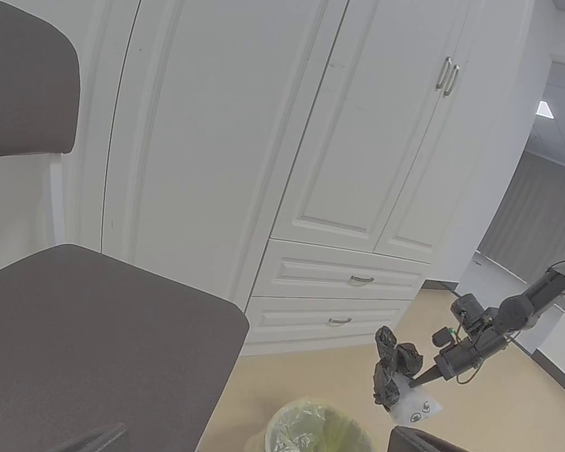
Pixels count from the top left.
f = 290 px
(1) What's the depth to the spot at 221,24 in metres? Number only.
Solution: 0.507
(2) How far from the camera would you say the spot at 335,34 is in metres? Number only.
Solution: 0.607
(3) How far is the spot at 335,34 located from the spot at 321,378 in metres? Number only.
Solution: 1.020
(4) Guess how far the spot at 159,281 is from the lens. [metres] Number only.
Solution: 0.413
(5) Checking: how far is the spot at 345,140 from my camera right now in metres? Number only.
Solution: 0.732
